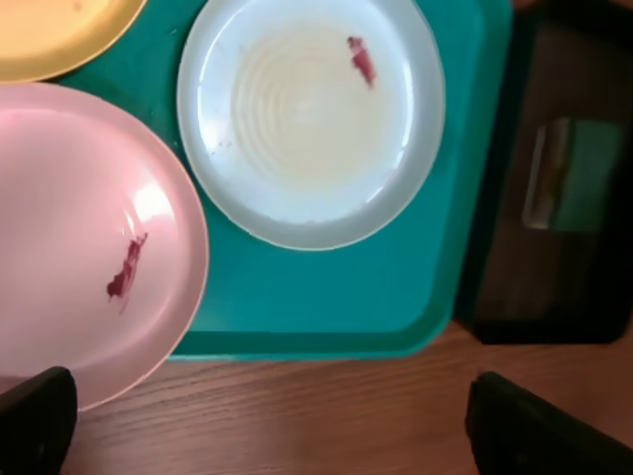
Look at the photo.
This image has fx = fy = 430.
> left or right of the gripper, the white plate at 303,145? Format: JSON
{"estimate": "right"}
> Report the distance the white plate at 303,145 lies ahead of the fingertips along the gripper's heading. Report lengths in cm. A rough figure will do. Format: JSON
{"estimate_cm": 22}
